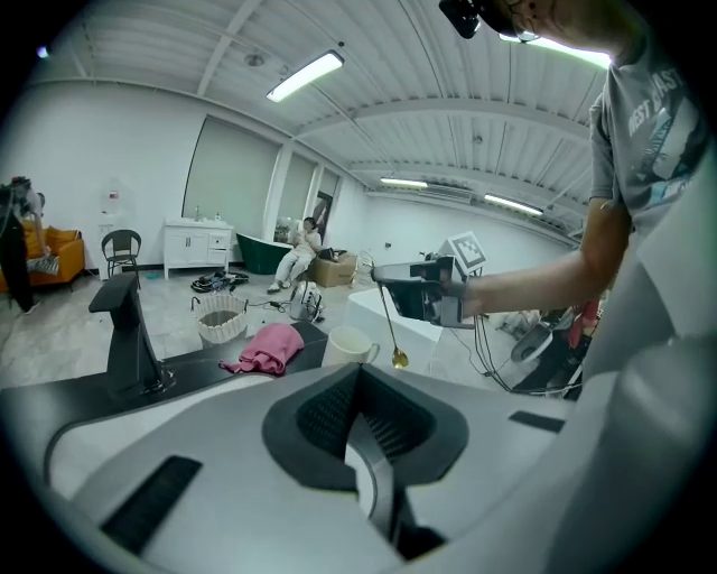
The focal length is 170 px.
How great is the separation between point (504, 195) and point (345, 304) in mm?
3963

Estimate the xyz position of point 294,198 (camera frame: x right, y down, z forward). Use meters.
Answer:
(-1.422, -1.880, 3.459)

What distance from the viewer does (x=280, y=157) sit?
2.74 metres

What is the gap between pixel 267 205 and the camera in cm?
301.9

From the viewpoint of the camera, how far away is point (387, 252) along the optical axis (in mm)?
5063

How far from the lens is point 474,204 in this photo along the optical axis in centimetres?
352.0

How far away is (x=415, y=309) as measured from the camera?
29.1 cm

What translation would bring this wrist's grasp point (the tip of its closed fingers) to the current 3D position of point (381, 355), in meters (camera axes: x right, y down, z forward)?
(0.168, 0.487, 1.076)

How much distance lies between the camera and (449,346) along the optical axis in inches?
79.44

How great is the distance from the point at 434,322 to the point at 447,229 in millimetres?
4624

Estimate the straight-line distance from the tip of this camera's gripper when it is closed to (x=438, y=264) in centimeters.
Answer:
20.3

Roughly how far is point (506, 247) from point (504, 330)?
79.05 inches

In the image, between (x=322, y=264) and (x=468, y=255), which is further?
(x=322, y=264)

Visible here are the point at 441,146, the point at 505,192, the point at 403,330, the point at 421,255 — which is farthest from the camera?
the point at 421,255

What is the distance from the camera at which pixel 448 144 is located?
204.2 centimetres

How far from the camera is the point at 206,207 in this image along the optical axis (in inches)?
83.82

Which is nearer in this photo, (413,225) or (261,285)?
(261,285)

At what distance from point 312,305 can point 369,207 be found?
174.77 inches

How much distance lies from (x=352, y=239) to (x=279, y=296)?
3.58m

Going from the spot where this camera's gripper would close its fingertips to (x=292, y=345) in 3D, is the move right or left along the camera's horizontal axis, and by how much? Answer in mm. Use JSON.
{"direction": "left", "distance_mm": 149}

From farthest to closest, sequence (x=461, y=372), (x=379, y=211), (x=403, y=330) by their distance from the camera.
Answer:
(x=379, y=211) → (x=461, y=372) → (x=403, y=330)

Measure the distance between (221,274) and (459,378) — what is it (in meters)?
3.18

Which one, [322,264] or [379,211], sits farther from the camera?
[379,211]

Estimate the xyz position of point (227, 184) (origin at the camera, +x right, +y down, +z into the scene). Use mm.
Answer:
(-2238, -1702, 2270)

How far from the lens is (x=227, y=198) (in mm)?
2374

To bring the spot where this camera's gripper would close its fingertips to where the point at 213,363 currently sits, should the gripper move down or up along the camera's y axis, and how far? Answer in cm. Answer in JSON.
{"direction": "down", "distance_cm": 10.1}

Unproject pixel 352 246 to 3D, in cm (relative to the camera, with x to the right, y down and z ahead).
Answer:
(-16.8, -118.9, 541.8)
